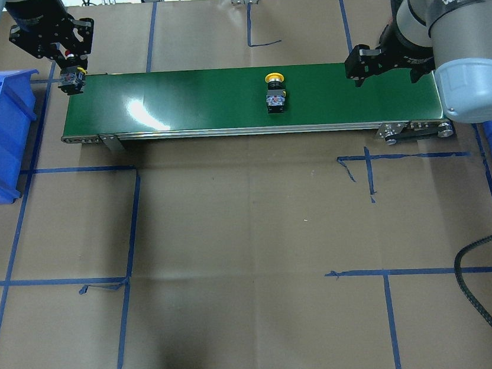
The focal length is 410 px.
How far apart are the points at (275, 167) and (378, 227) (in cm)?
23.7
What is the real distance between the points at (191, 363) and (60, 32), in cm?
59.9
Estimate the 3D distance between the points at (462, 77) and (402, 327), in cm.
52.0
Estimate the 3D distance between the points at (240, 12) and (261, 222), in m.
0.554
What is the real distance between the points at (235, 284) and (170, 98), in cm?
40.7
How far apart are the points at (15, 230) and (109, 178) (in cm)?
21.3
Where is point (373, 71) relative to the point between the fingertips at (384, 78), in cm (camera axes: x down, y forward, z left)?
0.4, -6.8, 4.0
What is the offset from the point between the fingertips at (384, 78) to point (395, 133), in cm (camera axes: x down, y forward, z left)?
7.8, 17.0, -8.2
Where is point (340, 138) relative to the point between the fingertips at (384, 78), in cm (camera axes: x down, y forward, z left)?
8.3, 20.9, 2.3
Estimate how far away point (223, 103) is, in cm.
87.0
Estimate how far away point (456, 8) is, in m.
0.389
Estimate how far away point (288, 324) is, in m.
0.741
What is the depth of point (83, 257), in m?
0.821
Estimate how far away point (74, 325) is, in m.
0.768
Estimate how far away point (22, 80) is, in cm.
92.1
